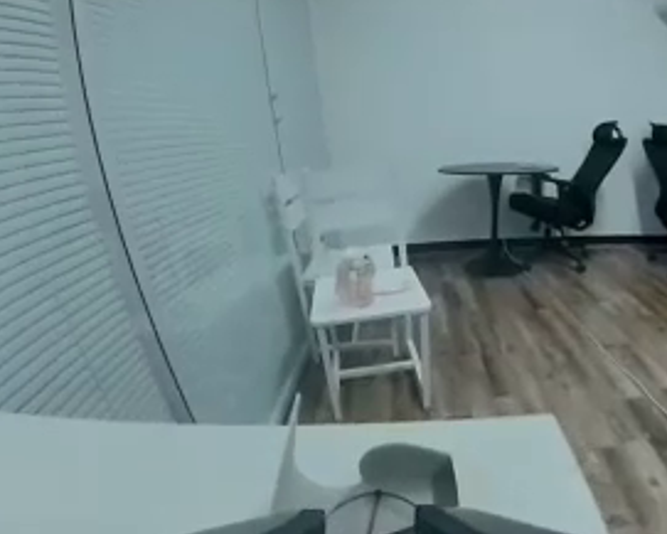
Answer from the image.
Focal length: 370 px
For this image, determine the depth of the point at (217, 173). Reply in plain English.
It's 110 centimeters away.

Does the point at (67, 476) lie beyond 12 centimeters of the camera?
Yes

Please determine how far apart the point at (67, 476) and the point at (441, 340) are. Reply in plain English.
About 161 centimeters, straight-line.

Identify whichever of the point at (372, 338) and the point at (577, 217) lies farther from the camera. Reply in plain English.
That's the point at (577, 217).

